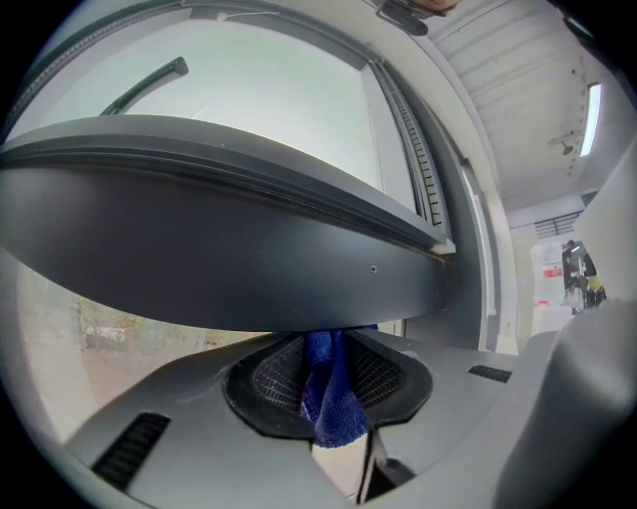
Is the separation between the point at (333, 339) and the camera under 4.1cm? no
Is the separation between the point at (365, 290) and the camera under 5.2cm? no
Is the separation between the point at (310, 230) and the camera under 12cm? yes
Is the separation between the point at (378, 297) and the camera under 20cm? yes
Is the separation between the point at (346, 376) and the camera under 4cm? no
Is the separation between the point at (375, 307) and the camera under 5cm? no
